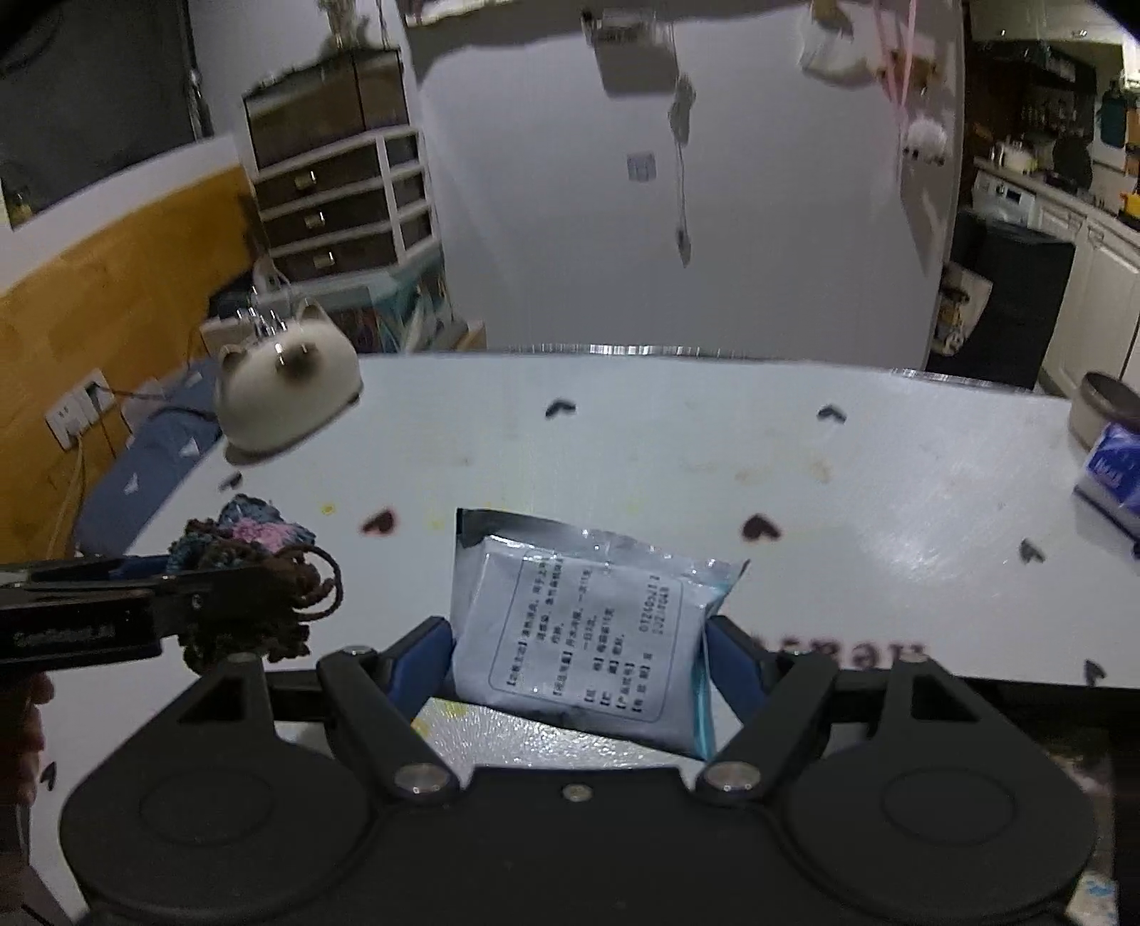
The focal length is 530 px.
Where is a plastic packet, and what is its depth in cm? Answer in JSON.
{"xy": [579, 628], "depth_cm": 12.5}
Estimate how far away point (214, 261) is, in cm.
98.8
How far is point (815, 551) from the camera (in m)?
0.339
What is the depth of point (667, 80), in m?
0.772
